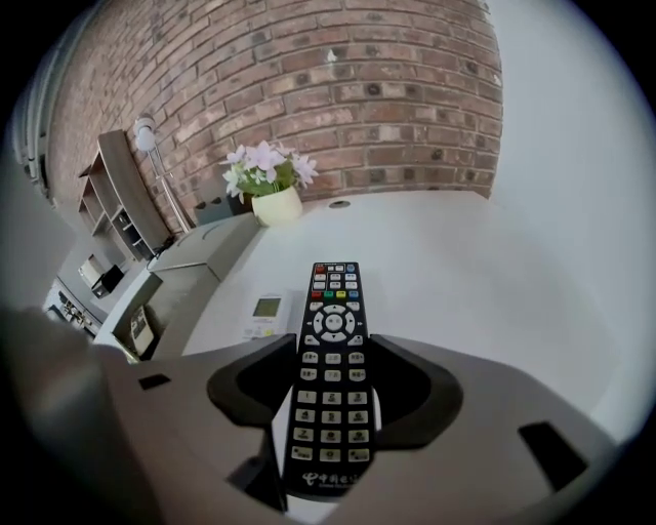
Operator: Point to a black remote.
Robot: (331, 354)
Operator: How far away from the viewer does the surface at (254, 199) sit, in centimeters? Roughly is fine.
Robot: 34 centimeters.
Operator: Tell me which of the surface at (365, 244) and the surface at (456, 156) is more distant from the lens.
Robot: The surface at (456, 156).
